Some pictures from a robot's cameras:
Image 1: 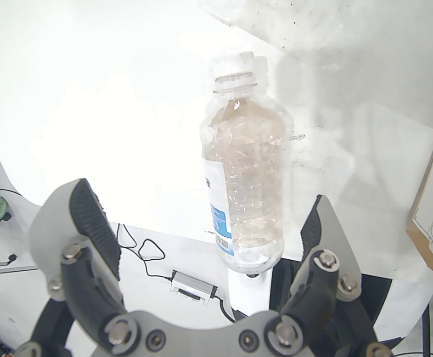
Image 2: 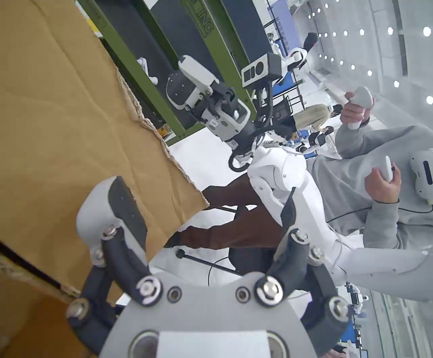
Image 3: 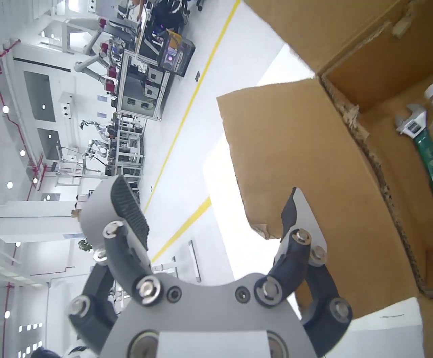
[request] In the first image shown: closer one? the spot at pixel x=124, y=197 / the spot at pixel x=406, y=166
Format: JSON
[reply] {"estimate": "spot at pixel x=406, y=166"}
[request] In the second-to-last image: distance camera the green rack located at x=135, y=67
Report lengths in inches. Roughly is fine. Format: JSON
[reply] {"estimate_in": 25}
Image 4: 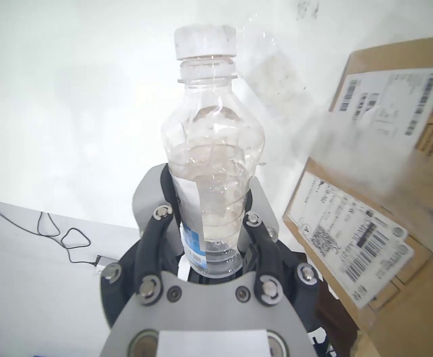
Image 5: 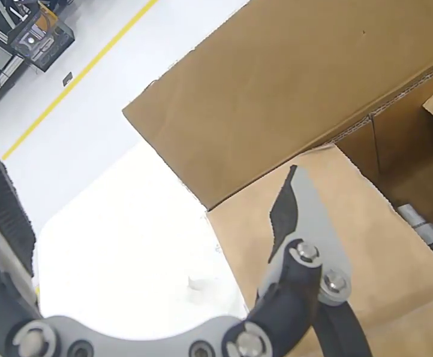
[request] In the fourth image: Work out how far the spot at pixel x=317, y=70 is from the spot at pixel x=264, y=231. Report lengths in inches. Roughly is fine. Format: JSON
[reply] {"estimate_in": 8}
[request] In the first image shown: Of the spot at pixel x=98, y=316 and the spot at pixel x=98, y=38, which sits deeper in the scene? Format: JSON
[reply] {"estimate": "spot at pixel x=98, y=38"}
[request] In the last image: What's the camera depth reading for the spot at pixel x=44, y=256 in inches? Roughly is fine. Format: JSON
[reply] {"estimate_in": 23}
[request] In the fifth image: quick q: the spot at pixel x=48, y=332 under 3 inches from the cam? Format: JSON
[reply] {"estimate": true}
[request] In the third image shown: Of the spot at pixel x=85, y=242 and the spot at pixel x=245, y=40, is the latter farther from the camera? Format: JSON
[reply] {"estimate": false}
